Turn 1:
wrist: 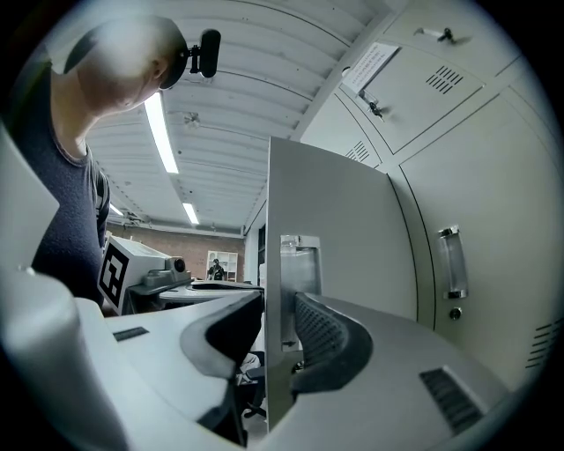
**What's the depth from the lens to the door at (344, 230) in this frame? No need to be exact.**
13 centimetres.

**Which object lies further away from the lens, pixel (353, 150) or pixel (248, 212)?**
Pixel (248, 212).

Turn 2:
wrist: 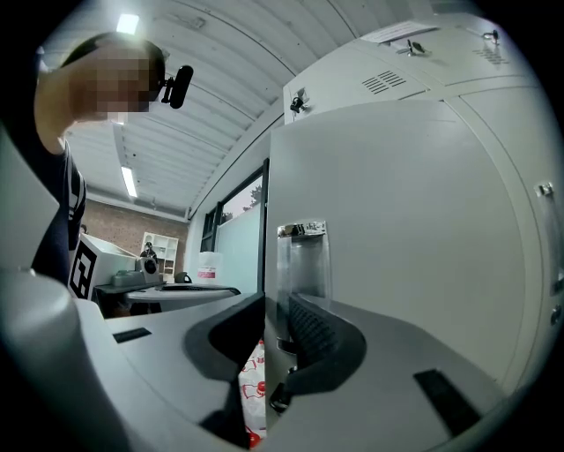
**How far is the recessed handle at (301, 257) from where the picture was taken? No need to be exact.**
11 centimetres.

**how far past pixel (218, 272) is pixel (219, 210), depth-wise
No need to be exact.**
154 centimetres.

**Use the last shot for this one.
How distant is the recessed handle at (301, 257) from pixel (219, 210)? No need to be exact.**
300 centimetres.

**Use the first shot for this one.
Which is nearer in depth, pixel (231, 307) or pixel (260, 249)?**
Pixel (231, 307).

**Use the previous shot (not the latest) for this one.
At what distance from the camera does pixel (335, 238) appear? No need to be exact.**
13 centimetres.

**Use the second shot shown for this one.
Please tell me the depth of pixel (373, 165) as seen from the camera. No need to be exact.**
10 centimetres.

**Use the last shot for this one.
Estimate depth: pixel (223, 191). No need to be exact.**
245 centimetres.

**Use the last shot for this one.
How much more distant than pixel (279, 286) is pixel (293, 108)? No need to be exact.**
12 centimetres.

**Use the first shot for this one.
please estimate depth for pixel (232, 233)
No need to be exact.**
452 centimetres.

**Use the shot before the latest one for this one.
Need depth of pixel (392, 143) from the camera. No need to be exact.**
20 centimetres.

